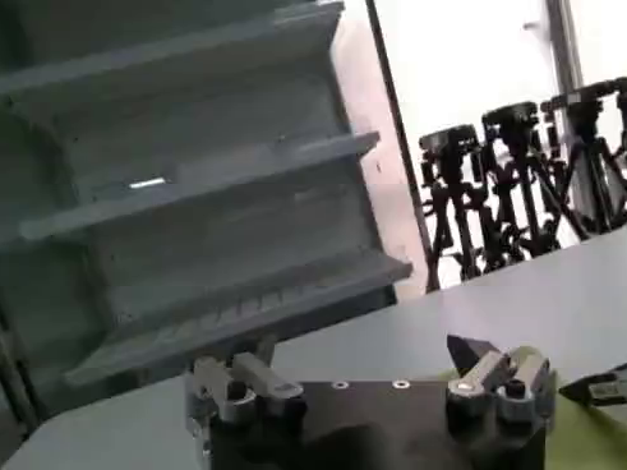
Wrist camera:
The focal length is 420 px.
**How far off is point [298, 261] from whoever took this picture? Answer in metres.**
1.445 m

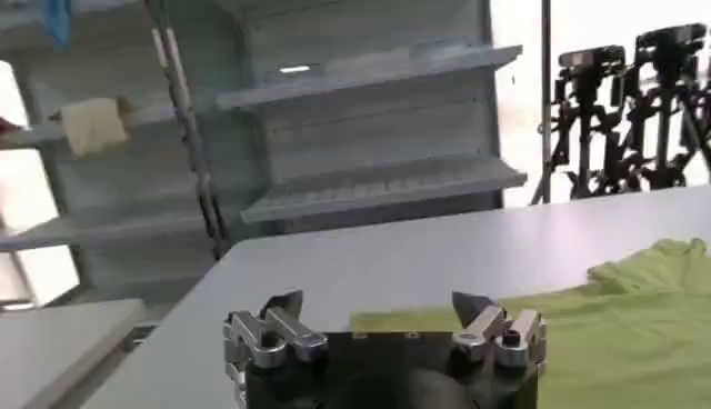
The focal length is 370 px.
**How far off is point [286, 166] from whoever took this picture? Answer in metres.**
1.499 m

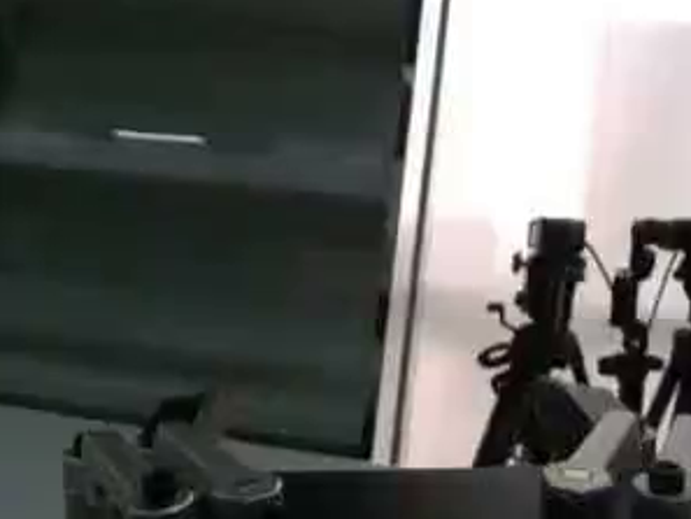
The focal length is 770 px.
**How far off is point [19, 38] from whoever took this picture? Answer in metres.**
1.643 m

